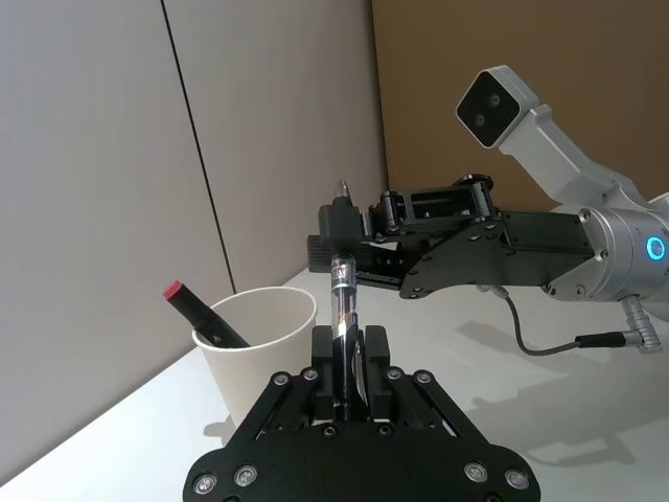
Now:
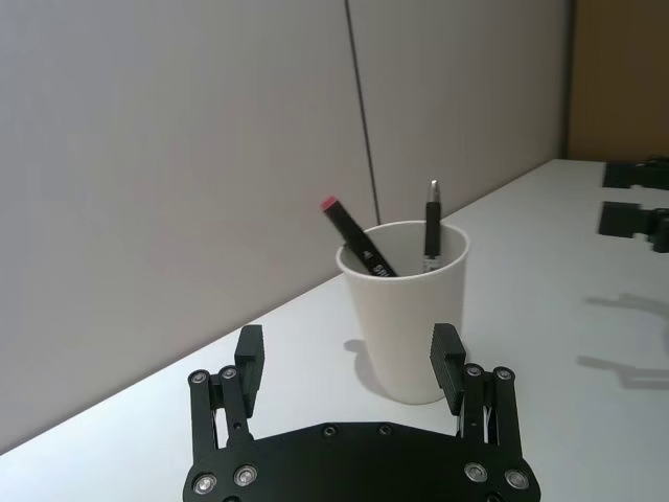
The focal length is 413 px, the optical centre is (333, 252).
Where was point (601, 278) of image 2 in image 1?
[426, 317]
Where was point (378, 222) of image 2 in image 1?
[229, 289]
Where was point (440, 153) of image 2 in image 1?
[282, 219]
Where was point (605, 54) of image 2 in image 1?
[404, 133]
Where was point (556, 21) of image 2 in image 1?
[364, 106]
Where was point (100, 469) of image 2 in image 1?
out of view
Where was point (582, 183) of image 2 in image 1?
hidden
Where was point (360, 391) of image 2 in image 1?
hidden
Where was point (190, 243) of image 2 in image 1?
[11, 339]
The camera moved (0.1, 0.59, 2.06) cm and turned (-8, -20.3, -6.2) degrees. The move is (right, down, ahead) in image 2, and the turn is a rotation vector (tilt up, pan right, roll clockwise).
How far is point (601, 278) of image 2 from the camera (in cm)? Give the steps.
Same point in image 1: (426, 317)
Lens distortion: small
Without the rotation = (426, 317) rotated by (8, 20.3, 6.2) degrees = (592, 284)
Disparity in x = 592 - 601 = -9 px, too small to triangulate
Estimated depth ≈ 39.8 cm
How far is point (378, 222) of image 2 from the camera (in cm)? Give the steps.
Same point in image 1: (229, 289)
Lens distortion: small
Without the rotation = (229, 289) rotated by (8, 20.3, 6.2) degrees = (377, 227)
Disparity in y = 227 - 222 = 5 px, too small to triangulate
Estimated depth ≈ 53.3 cm
